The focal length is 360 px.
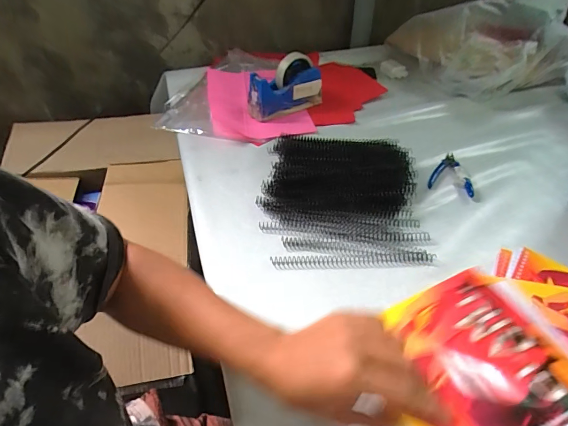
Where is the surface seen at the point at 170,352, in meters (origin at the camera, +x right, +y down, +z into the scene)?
(-0.188, 0.231, 0.591)

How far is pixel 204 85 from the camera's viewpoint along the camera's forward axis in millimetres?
845

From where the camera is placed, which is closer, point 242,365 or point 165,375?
point 242,365

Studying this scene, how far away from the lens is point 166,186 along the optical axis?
2.542 feet

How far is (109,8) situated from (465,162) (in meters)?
0.907

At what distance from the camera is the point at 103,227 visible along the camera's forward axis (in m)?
0.294

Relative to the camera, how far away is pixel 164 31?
3.078ft

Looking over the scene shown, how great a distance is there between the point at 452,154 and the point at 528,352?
0.413 m

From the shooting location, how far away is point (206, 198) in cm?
58.3

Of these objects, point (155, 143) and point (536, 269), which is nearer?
point (536, 269)

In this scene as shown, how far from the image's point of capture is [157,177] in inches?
30.83

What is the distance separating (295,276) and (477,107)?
1.916 ft

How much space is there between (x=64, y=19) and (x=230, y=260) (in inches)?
31.21

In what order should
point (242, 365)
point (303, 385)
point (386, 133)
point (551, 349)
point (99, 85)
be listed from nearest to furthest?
point (303, 385) → point (242, 365) → point (551, 349) → point (386, 133) → point (99, 85)

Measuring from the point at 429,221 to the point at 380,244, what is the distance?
0.293ft

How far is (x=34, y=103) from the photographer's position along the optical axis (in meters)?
0.964

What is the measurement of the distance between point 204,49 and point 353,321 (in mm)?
988

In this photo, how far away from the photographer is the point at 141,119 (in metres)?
0.869

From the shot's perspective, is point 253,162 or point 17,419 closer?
point 17,419

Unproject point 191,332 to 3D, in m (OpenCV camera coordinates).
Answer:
(-0.079, 0.103, 0.306)

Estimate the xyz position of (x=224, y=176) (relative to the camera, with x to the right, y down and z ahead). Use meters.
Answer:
(-0.103, -0.063, 0.614)

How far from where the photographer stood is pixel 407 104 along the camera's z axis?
0.801 meters

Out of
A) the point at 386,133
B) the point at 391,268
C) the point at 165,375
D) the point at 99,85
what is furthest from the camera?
the point at 99,85
